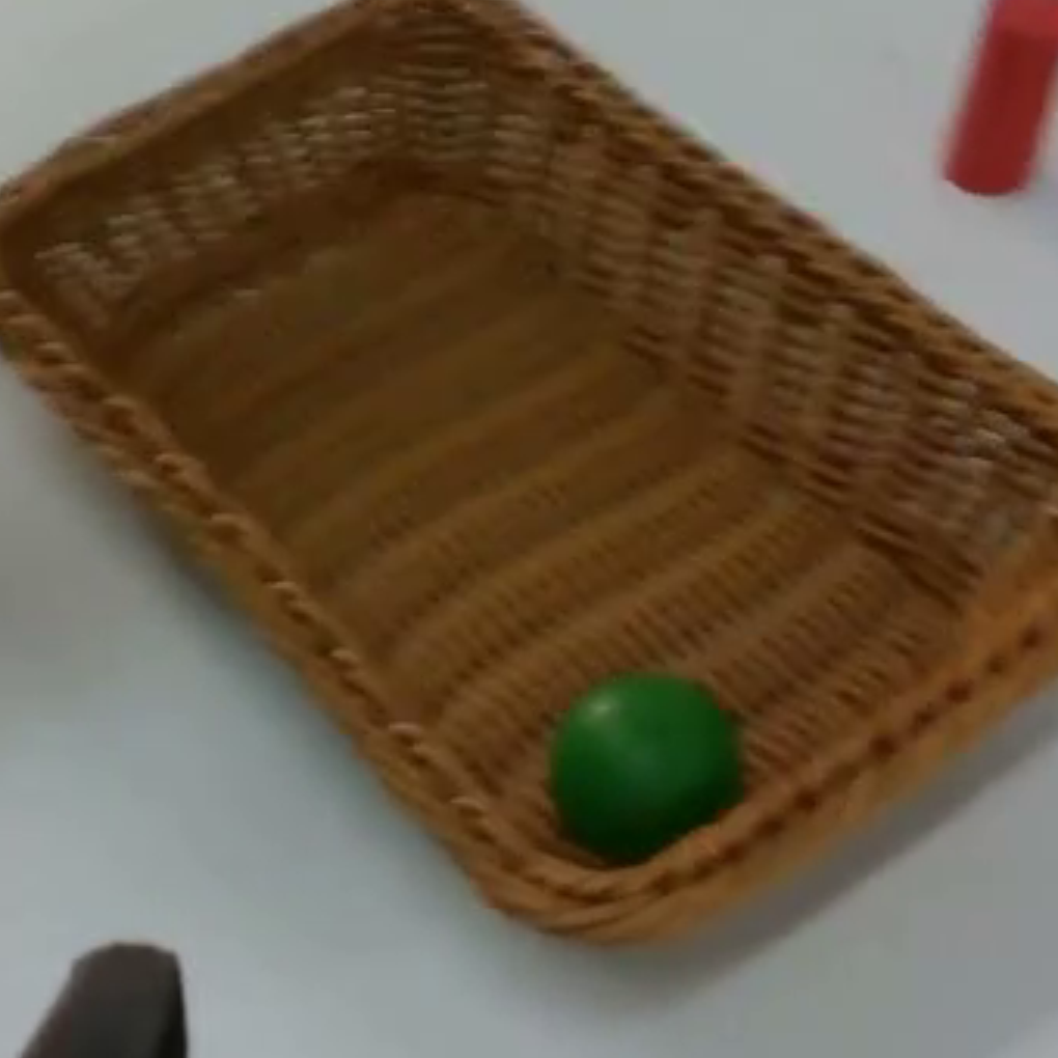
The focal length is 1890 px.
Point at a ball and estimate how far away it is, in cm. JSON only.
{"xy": [642, 767], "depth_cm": 41.5}
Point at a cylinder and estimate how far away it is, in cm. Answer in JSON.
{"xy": [1009, 85], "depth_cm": 58.4}
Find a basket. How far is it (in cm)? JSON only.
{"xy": [583, 446], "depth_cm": 53.2}
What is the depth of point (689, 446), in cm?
53.0
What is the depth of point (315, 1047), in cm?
42.2
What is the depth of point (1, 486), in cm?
54.3
